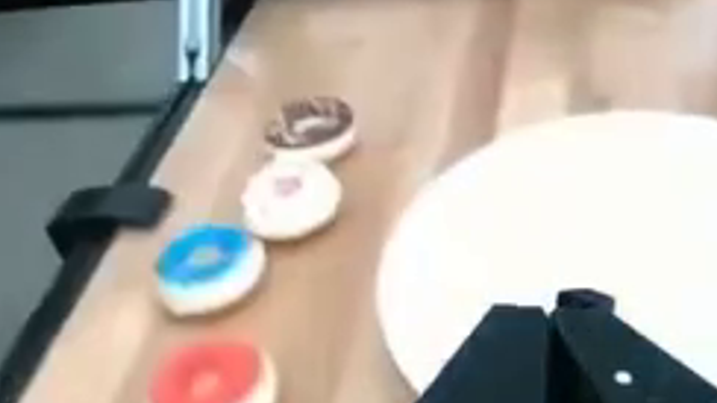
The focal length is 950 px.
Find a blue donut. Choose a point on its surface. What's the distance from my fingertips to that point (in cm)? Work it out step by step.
Where the fingertips would meet: pixel (543, 326), depth ~ 10.9 cm
Blue donut: pixel (201, 257), depth ~ 41.9 cm
Forward = object depth - fingertip depth = 41.9 - 10.9 = 31.0 cm
Right of the fingertips ~ -12.0 cm
Down from the fingertips ~ 2.2 cm
Straight-line distance = sqrt(forward**2 + right**2 + down**2) = sqrt(31.0**2 + (-12.0)**2 + 2.2**2) = 33.3 cm
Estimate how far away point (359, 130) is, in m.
0.501
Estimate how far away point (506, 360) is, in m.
0.083
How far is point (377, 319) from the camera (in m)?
0.394
